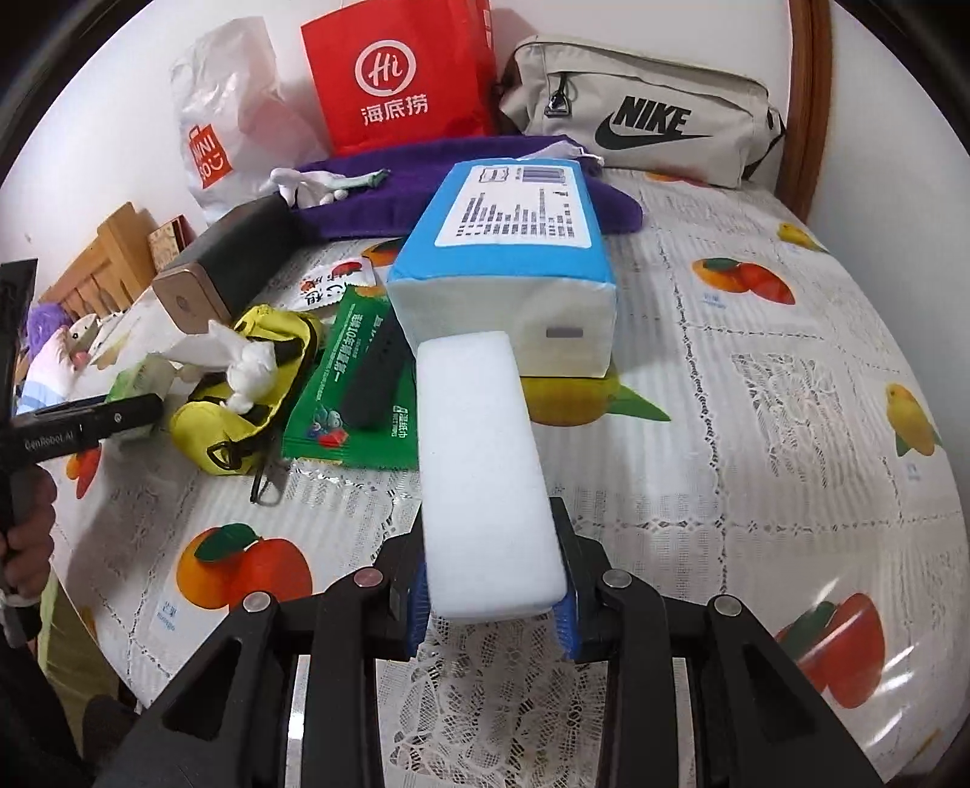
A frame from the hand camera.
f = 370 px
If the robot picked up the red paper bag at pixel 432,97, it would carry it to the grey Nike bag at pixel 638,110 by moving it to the right in the frame.
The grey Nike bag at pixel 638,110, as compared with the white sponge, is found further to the right in the image.
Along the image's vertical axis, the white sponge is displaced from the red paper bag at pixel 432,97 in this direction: down.
